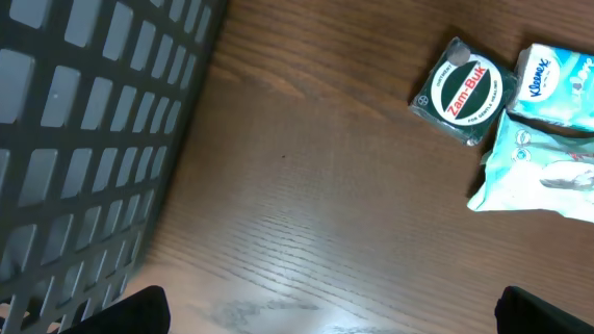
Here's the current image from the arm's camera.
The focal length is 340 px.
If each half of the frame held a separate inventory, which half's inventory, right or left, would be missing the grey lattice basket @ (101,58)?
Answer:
right
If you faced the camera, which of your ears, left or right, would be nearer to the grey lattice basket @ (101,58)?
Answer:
right
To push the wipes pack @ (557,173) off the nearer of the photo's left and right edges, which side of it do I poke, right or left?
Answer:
left
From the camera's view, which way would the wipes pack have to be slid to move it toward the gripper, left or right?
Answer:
left
